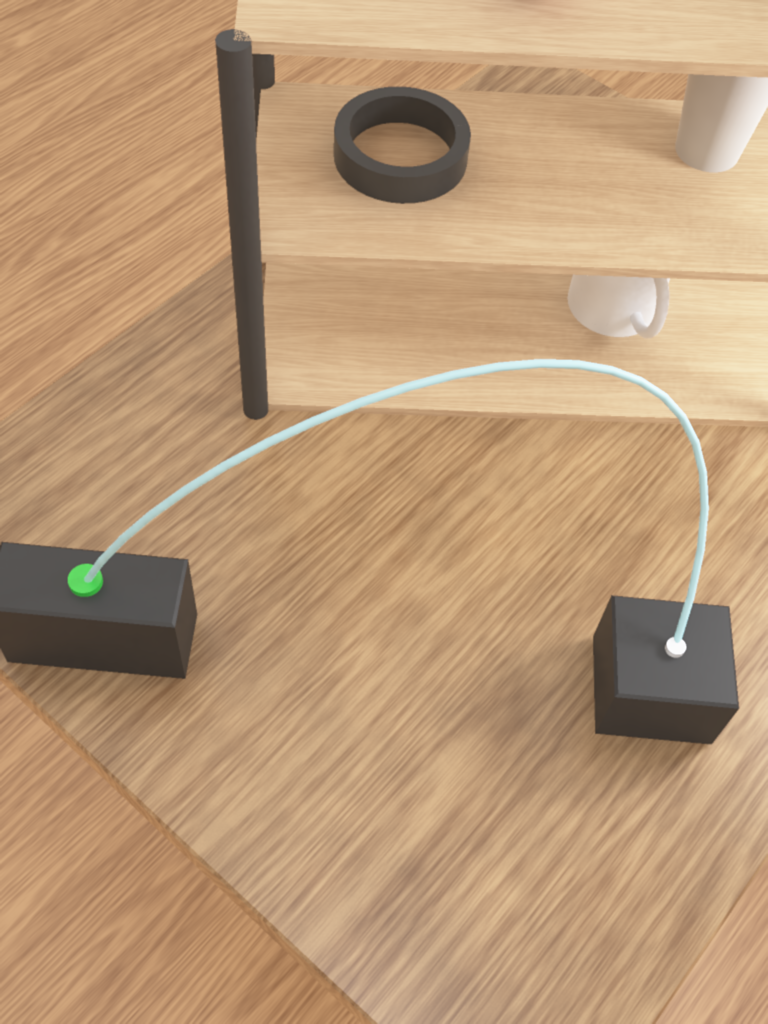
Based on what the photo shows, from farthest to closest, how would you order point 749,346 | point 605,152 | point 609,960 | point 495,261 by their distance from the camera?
point 749,346
point 605,152
point 495,261
point 609,960

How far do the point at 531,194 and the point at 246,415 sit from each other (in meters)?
0.279

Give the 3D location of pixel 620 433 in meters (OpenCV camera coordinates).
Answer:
(0.191, -0.063, 0.945)

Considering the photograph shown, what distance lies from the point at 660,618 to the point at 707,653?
3.7 cm

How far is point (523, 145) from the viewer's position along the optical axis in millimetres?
869

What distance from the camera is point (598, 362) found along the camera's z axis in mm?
975

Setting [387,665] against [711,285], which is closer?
[387,665]

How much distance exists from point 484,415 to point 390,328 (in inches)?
4.48

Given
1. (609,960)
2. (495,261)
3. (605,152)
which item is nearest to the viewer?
(609,960)

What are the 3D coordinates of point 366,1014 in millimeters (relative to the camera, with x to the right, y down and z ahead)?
(-10, 299, 698)

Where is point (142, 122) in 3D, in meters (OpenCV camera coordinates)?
(-0.437, -0.705, 2.118)

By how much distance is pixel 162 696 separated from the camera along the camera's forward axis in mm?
800

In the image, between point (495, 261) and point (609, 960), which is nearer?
point (609, 960)

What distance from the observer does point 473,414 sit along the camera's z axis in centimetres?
94.3

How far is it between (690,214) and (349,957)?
55.5cm

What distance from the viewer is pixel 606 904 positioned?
29.14 inches

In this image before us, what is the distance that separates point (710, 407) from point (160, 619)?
48.5cm

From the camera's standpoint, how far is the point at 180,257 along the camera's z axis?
1942 millimetres

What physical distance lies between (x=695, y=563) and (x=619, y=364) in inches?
10.66

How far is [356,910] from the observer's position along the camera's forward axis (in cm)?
73.0

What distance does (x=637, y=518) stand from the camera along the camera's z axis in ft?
2.956

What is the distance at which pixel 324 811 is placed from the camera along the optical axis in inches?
30.03
